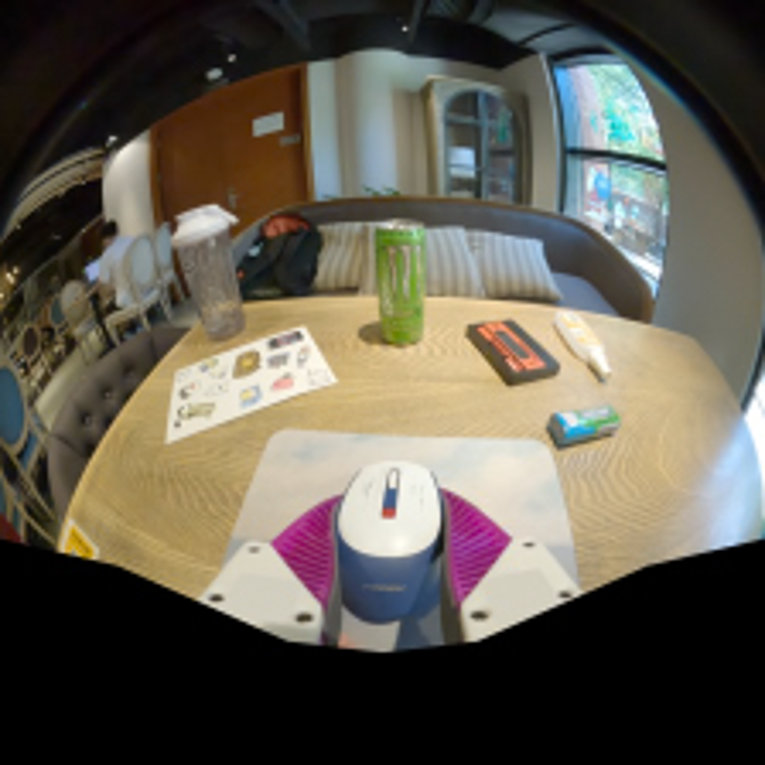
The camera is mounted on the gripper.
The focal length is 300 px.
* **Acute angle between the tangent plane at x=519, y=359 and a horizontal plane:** 1 degree
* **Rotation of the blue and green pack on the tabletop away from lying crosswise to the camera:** 3 degrees
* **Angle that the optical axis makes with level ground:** 40 degrees
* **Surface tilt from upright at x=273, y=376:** 89 degrees
